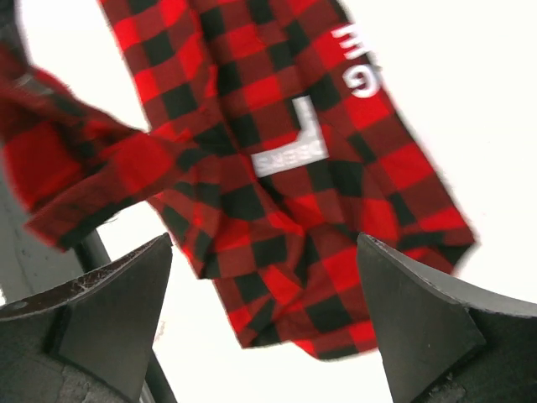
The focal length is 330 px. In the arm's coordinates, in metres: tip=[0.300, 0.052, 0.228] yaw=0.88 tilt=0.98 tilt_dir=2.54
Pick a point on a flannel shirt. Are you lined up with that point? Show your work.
Flannel shirt: pixel (278, 154)
Spot straight below the gripper: (290, 243)
Error right in the image ≈ -0.011 m
Error up in the image ≈ 0.093 m
Image right, in the arm's axes = (cos(yaw), sin(yaw)) = (cos(0.88), sin(0.88)) = (0.637, 0.771)
Image up, in the arm's axes = (-sin(yaw), cos(yaw)) = (-0.771, 0.637)
Move = error right × image right + error up × image up = -0.011 × (0.637, 0.771) + 0.093 × (-0.771, 0.637) = (-0.079, 0.051) m
New position = tip + move = (0.300, 0.052) + (-0.079, 0.051) = (0.221, 0.103) m
Length of the move = √((-0.079)² + 0.051²) = 0.094 m
Lined up (within 0.02 m)? 0.094 ≥ 0.02, so no
